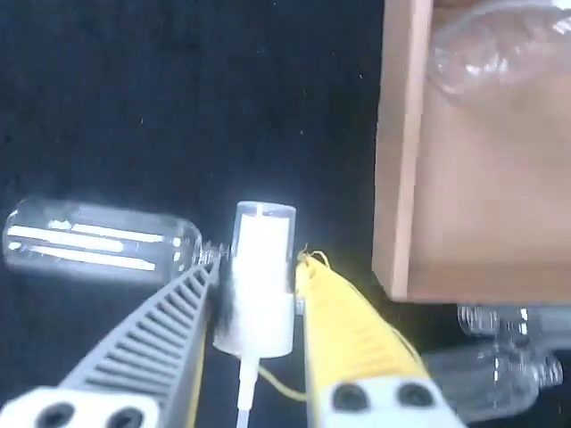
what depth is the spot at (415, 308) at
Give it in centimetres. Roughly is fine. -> The distance from the camera to the spot at (415, 308) is 25 centimetres.
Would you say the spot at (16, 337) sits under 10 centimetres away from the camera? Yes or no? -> No
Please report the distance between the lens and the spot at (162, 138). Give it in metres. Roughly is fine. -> Measured from the camera, the spot at (162, 138) is 0.24 metres away.
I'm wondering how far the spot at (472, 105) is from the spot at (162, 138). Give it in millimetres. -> The segment joining the spot at (162, 138) and the spot at (472, 105) has a length of 179 millimetres.
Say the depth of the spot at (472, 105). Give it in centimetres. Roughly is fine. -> From where the picture was taken, the spot at (472, 105) is about 23 centimetres away.
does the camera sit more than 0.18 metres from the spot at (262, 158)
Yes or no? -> Yes
